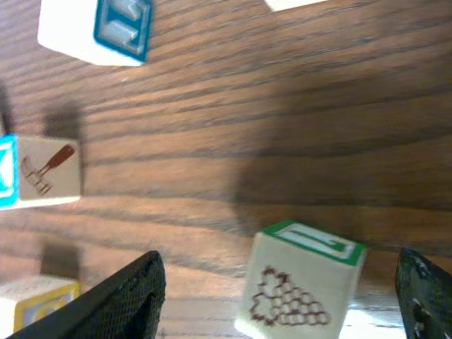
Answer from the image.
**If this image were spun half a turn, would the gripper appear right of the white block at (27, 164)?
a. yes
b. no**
b

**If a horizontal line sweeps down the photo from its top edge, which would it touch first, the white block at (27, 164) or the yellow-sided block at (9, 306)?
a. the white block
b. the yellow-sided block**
a

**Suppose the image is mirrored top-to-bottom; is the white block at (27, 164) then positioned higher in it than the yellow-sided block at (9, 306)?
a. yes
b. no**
b

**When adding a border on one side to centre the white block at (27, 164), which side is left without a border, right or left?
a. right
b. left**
a

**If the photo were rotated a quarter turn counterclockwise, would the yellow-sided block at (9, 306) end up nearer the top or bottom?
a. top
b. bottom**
b

